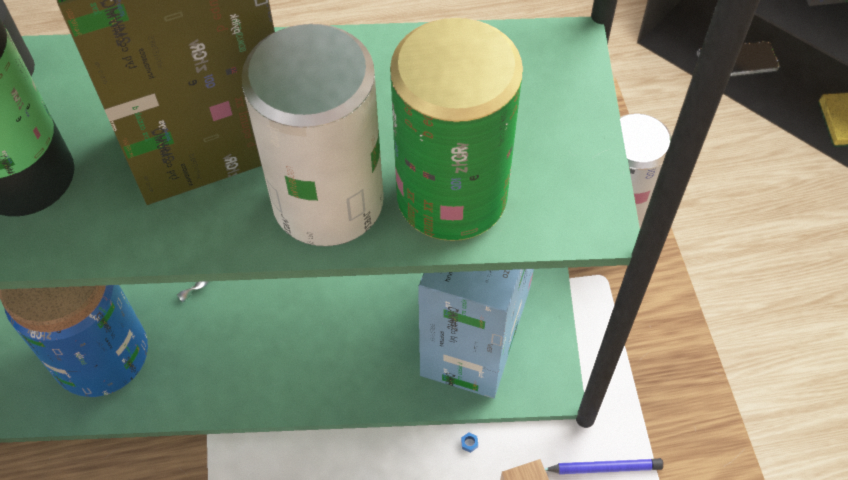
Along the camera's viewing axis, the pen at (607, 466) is 779 mm out.
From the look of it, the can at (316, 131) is 491 mm from the camera.
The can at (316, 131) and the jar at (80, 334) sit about 321 mm from each other.
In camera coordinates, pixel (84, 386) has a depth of 786 mm.
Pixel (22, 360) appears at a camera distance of 827 mm.
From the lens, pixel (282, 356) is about 827 mm away.
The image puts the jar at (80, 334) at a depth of 719 mm.
